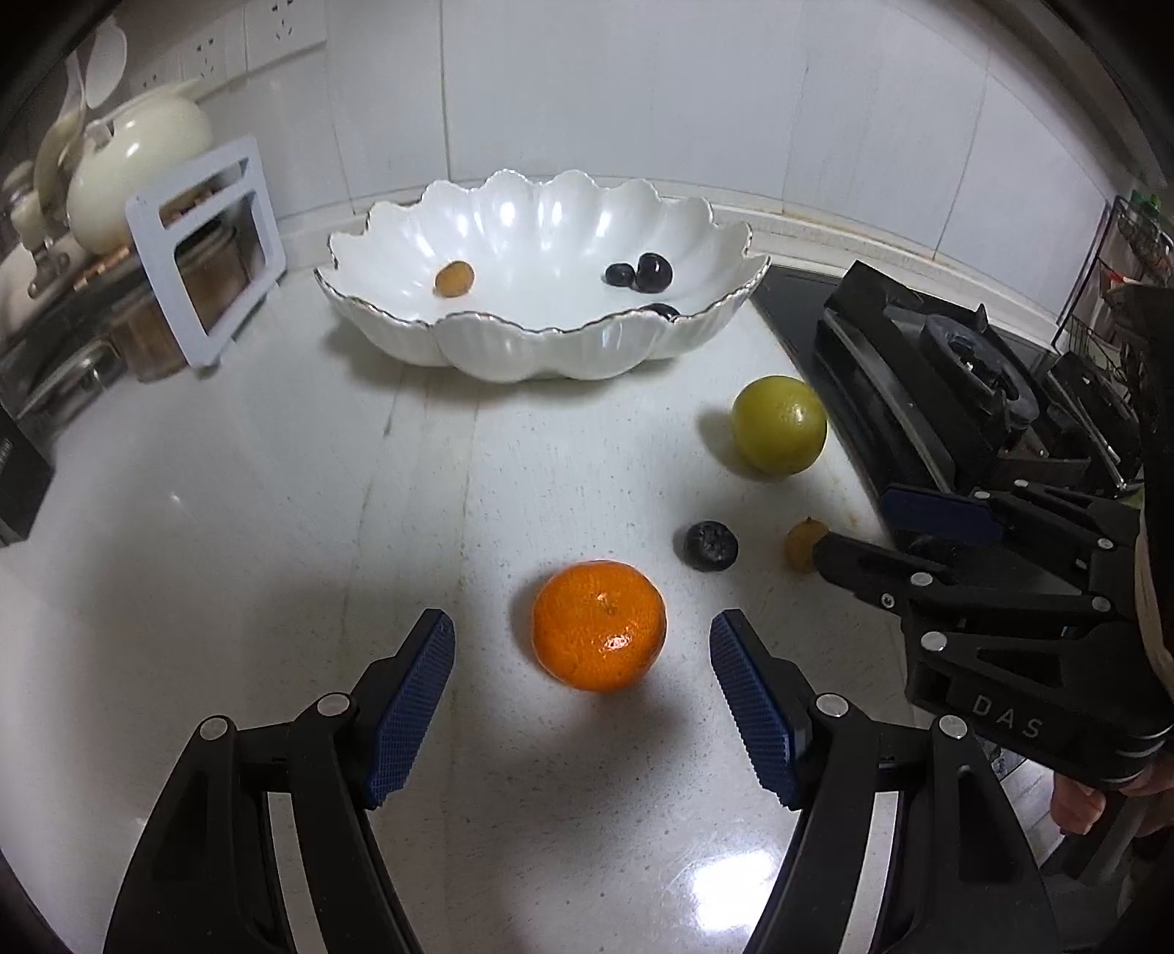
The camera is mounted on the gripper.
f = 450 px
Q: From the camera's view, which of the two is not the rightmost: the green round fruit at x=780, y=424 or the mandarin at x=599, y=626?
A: the mandarin
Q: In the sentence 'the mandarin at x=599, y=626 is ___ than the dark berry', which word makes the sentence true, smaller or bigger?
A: bigger
